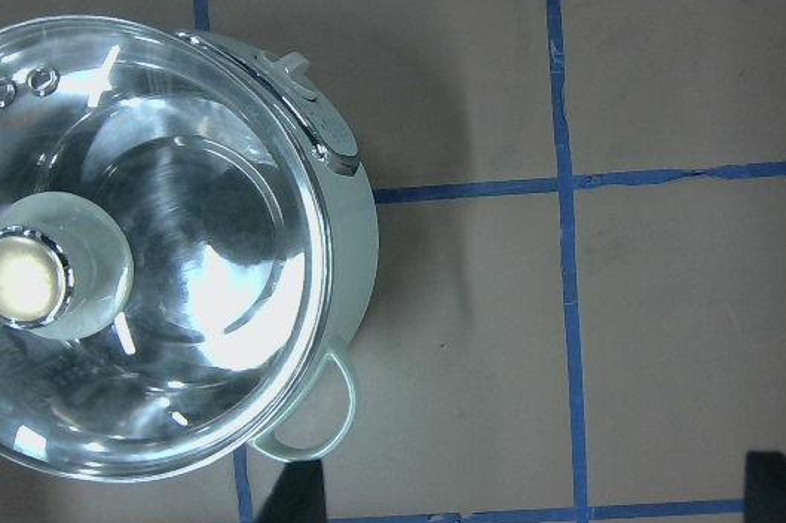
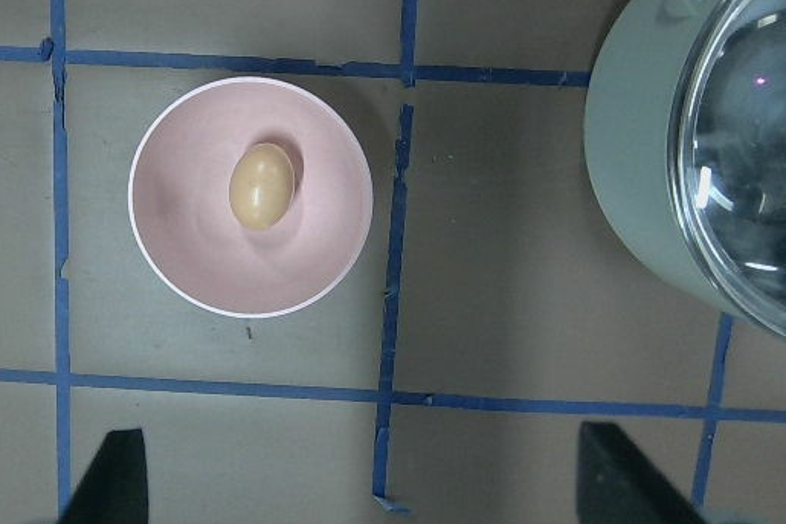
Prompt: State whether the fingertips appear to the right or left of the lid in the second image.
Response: left

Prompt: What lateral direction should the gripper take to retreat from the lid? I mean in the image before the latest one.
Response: right

